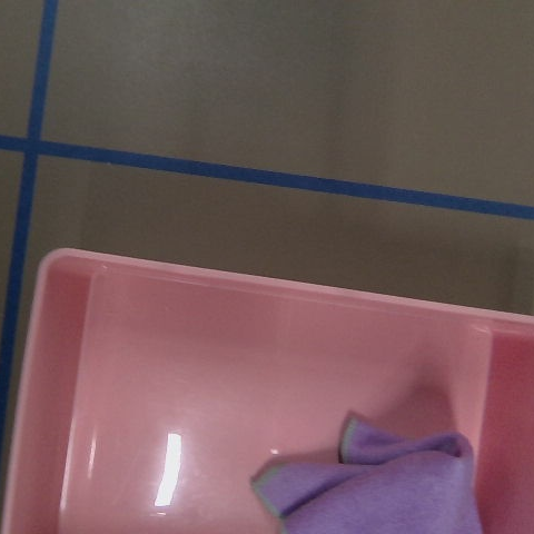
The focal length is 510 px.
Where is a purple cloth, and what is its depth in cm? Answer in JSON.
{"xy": [378, 490], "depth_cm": 33.3}
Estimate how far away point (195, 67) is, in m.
0.38
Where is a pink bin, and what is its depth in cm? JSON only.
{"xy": [179, 391], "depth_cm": 37.7}
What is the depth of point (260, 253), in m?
0.38
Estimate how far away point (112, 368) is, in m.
0.38
